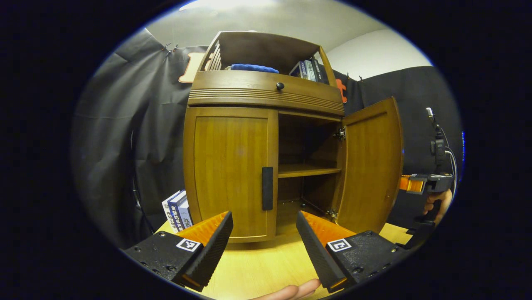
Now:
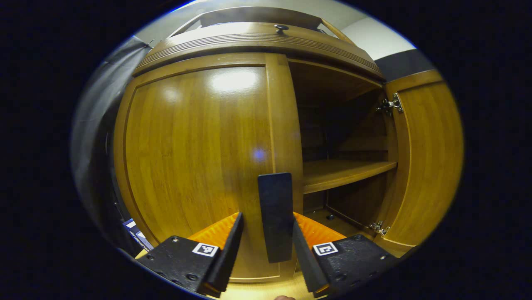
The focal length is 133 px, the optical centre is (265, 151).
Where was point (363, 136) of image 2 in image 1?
[325, 150]
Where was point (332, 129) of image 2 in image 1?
[308, 143]
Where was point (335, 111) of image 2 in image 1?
[312, 131]
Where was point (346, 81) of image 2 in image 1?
[314, 119]
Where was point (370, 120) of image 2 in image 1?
[330, 141]
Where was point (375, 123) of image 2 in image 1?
[332, 143]
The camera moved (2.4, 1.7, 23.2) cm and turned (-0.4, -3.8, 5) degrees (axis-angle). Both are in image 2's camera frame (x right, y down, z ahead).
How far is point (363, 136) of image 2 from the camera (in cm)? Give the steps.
Match in image 1: (325, 150)
Lens distortion: too large to triangulate
Estimated depth ≈ 30.4 cm
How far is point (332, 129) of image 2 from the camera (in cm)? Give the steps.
Match in image 1: (308, 143)
Lens distortion: too large to triangulate
Estimated depth ≈ 45.6 cm
